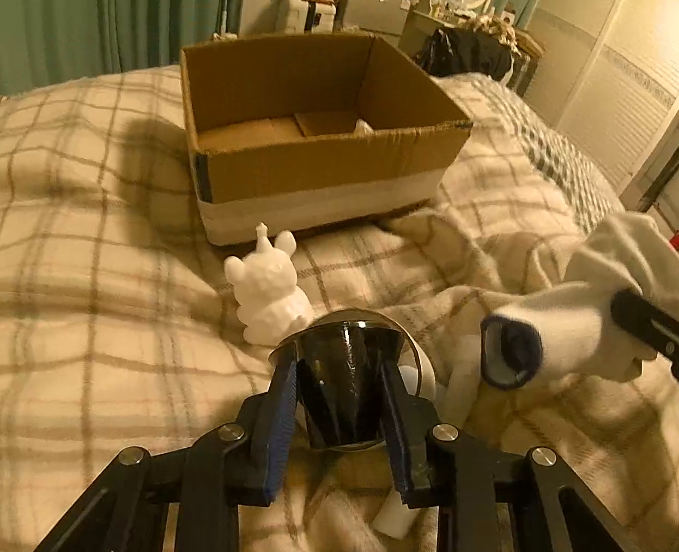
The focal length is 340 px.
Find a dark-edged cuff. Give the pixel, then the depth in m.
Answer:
(510, 354), 0.120 m

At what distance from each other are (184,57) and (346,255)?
243 mm

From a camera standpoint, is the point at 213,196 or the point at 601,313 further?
the point at 213,196

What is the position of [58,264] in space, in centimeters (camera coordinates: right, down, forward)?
(-16.8, -0.8, 14.9)

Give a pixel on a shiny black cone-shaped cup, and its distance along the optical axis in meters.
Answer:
[346,387], 0.103 meters

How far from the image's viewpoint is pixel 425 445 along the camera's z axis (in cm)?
7.2

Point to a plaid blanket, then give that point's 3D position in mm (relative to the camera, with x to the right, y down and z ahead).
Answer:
[49, 267], at (-172, -7, 144)

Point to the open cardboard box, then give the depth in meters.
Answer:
[316, 185], 0.226 meters

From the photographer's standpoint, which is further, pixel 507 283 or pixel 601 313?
pixel 507 283

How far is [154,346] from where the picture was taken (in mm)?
166

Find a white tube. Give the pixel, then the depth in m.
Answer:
[395,517], 0.133 m

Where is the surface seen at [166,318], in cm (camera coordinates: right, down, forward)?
(-11.1, 2.7, 19.4)

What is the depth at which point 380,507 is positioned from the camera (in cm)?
14.7

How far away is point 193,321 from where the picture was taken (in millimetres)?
208

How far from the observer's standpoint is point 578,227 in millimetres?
290

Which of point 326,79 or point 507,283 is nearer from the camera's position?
point 507,283

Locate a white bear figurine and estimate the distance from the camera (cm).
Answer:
(270, 297), 21.3 cm

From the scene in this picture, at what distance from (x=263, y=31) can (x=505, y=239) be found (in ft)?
7.346

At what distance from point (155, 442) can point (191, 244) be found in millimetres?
176

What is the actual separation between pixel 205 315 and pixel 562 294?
0.212m

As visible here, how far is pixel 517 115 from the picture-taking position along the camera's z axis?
1.288 ft

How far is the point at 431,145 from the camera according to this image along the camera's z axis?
23.8cm

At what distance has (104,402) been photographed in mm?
120
